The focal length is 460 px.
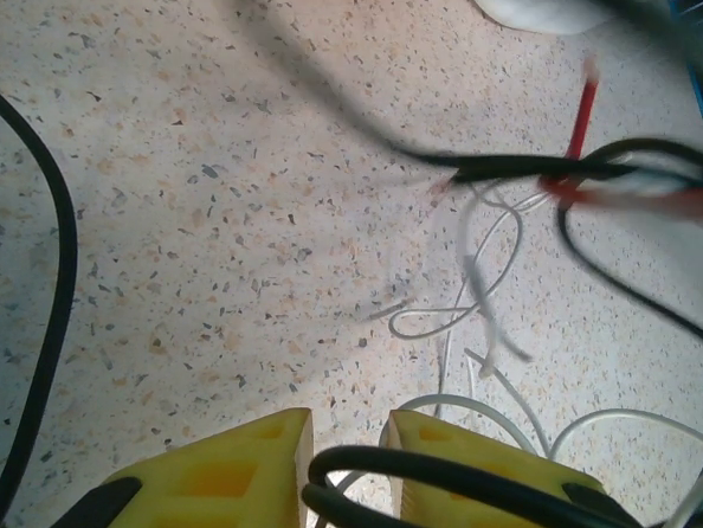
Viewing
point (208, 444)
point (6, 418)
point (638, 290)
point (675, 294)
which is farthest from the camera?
point (675, 294)

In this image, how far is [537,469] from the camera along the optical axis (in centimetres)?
6.7

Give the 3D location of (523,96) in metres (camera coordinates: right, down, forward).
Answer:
(0.097, -0.094, 0.261)

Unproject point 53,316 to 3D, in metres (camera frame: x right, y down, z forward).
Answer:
(-0.067, 0.012, 0.101)

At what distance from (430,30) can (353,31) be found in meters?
0.052

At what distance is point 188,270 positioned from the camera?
12.5 cm

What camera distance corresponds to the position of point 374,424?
15.4 centimetres

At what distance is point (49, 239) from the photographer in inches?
4.15

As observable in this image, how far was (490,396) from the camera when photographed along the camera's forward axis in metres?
0.194

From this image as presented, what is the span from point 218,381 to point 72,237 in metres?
0.051

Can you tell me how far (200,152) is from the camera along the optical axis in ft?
0.437

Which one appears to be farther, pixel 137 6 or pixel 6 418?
pixel 137 6

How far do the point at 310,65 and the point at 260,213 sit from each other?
6.2cm

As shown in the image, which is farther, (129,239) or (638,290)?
(638,290)

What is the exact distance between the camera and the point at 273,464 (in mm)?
67

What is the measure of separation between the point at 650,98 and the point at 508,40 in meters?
0.223

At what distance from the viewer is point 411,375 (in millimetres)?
168

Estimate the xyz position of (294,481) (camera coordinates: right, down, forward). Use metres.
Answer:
(-0.008, 0.032, 0.066)

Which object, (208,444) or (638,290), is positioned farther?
(638,290)

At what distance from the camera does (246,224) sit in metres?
0.138

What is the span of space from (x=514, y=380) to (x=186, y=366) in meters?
0.147

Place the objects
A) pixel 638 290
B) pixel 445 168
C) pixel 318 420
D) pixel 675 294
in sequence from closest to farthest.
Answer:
pixel 318 420 → pixel 445 168 → pixel 638 290 → pixel 675 294

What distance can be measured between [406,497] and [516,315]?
164 mm
